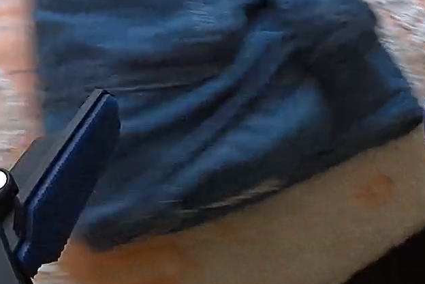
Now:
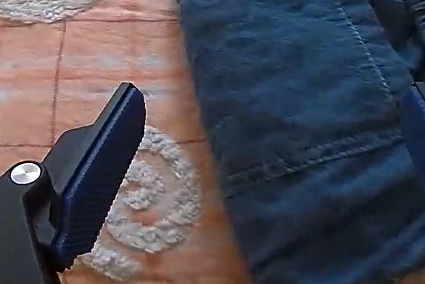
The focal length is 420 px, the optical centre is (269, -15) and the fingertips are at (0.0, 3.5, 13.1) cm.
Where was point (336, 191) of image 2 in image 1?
[137, 122]
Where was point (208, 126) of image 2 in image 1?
[36, 58]
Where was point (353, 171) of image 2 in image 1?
[153, 99]
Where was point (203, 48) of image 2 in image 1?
out of view
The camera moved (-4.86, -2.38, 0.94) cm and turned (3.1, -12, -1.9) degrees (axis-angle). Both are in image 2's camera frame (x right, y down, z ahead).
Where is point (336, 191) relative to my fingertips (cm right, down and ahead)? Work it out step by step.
Match in image 1: (137, 122)
Lens distortion: too large to triangulate
Depth by eye ≈ 14.8 cm
Right of the camera ≈ 2.6 cm
Down from the camera ≈ 8.0 cm
From the fingertips = (right, down, depth) − fingertips = (2.6, 8.0, 14.8) − (0.0, 3.5, 13.1) = (2.6, 4.5, 1.7) cm
Between the fingers? no
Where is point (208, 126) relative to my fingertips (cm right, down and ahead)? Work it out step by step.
Match in image 1: (36, 58)
Lens distortion: too large to triangulate
Depth by eye ≈ 17.1 cm
Right of the camera ≈ -2.6 cm
Down from the camera ≈ 6.0 cm
From the fingertips = (right, down, depth) − fingertips = (-2.6, 6.0, 17.1) − (0.0, 3.5, 13.1) = (-2.6, 2.5, 4.0) cm
Between the fingers? no
